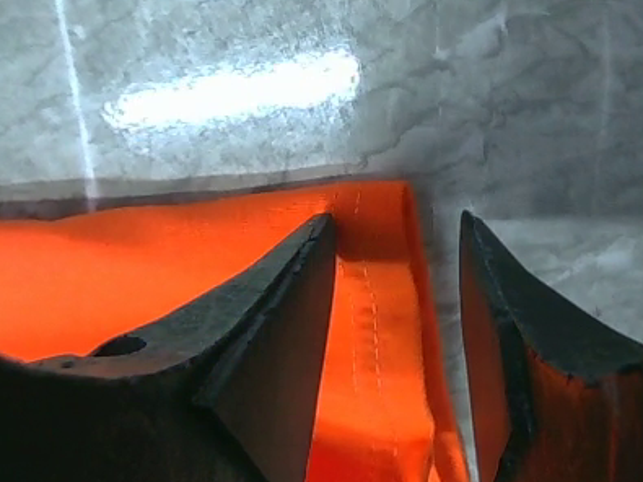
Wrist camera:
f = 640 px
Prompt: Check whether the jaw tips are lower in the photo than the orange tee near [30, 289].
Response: no

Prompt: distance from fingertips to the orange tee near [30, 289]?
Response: 109 millimeters

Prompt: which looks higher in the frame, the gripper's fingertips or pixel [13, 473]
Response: the gripper's fingertips

